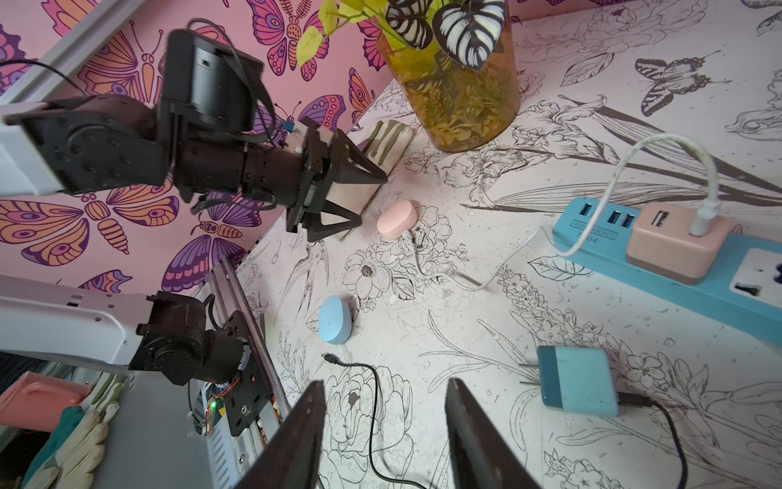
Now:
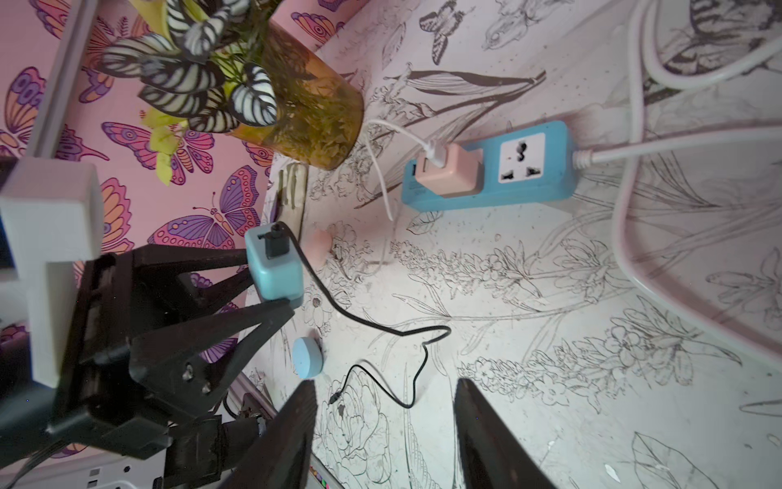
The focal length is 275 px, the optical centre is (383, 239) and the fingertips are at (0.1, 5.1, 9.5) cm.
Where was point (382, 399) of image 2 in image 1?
[416, 422]
